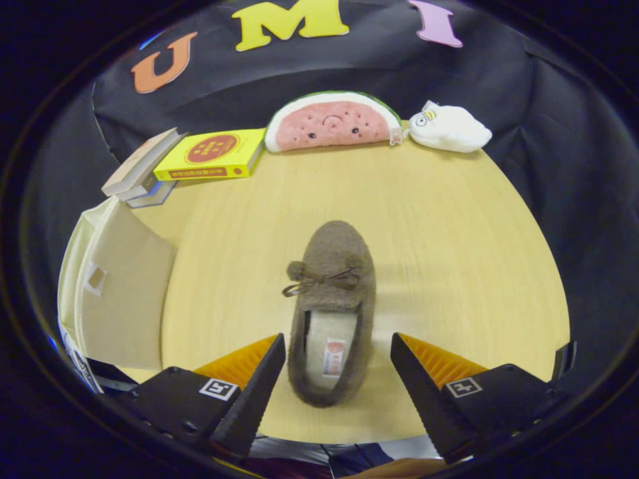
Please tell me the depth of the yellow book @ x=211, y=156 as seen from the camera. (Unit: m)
0.418 m
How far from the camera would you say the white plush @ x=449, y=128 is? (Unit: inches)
13.3 in
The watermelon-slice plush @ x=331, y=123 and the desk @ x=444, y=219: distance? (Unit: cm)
31.2 cm
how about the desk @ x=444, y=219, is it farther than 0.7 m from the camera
no
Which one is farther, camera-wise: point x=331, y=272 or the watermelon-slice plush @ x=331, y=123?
the watermelon-slice plush @ x=331, y=123
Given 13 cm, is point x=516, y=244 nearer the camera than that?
no
